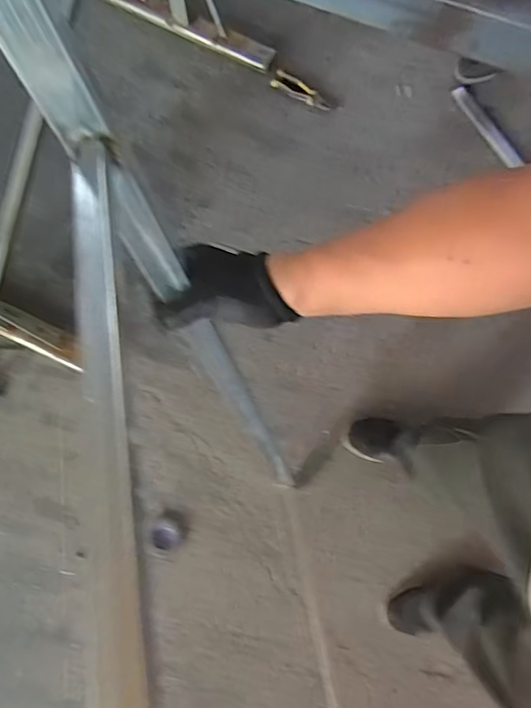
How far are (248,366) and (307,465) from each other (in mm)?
300

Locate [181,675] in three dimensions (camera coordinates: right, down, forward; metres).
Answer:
(-0.198, 0.756, 1.137)

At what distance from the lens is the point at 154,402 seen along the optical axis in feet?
4.236

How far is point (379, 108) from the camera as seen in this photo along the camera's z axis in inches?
54.67

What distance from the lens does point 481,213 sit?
1.231ft

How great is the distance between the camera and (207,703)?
1.128 metres

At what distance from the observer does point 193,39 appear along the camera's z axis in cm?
145.4

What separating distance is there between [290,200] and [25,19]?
4.048ft

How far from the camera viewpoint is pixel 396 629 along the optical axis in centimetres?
116.5

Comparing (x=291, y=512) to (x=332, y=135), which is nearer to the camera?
(x=291, y=512)

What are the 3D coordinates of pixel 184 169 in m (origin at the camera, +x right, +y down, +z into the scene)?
(-0.232, -0.526, 1.428)

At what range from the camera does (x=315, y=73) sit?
149.1cm

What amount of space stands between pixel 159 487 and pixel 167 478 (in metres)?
0.029

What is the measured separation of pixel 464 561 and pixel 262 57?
1481 mm

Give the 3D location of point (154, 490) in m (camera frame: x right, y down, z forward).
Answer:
(-0.279, 0.344, 1.235)

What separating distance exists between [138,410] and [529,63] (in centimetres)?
106.5

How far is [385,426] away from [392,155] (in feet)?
2.508

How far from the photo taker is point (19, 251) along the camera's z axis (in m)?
1.364

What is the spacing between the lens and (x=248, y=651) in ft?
3.815

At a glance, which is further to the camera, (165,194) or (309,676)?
(165,194)

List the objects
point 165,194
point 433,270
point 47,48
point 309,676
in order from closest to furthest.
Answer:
point 47,48
point 433,270
point 309,676
point 165,194

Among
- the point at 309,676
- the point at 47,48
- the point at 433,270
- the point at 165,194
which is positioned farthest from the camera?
the point at 165,194

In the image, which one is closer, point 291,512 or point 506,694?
point 506,694
